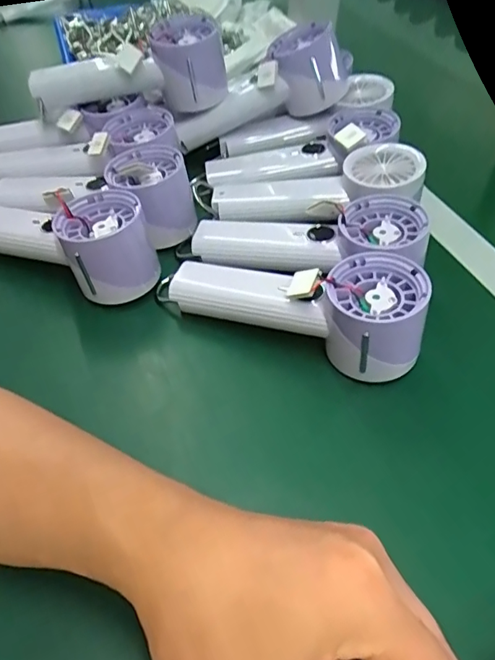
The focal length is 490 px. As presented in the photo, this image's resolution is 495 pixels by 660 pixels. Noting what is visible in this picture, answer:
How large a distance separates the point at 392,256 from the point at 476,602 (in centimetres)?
23.0

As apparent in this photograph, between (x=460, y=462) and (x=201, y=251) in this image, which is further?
(x=201, y=251)

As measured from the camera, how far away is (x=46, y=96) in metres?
0.43

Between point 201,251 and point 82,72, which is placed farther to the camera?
point 82,72

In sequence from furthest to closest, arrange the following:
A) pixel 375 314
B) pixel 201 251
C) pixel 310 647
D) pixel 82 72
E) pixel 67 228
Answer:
1. pixel 82 72
2. pixel 201 251
3. pixel 67 228
4. pixel 375 314
5. pixel 310 647

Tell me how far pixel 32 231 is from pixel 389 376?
11.05 inches

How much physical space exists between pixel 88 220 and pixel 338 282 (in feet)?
0.60

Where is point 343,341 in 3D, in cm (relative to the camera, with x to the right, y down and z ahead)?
(6.2, 0.7, 31.1)

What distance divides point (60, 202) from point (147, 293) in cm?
9.1

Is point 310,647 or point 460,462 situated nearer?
point 310,647

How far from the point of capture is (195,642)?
0.16 m

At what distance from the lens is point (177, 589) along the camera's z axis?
172mm

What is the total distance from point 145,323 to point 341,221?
0.17 m

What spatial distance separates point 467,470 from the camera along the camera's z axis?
32.5 centimetres

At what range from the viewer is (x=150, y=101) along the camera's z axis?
47.4 centimetres

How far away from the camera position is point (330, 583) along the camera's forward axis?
159 millimetres

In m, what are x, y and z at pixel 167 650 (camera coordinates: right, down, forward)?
(-0.027, 0.110, 0.167)

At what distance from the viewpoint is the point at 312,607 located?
0.517 ft

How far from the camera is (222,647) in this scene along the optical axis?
16.0cm

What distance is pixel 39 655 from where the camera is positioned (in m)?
0.23

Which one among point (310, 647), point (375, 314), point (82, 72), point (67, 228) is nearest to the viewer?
point (310, 647)

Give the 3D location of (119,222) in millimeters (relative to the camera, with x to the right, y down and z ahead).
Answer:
(-92, -77, 348)

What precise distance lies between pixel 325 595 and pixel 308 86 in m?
0.42
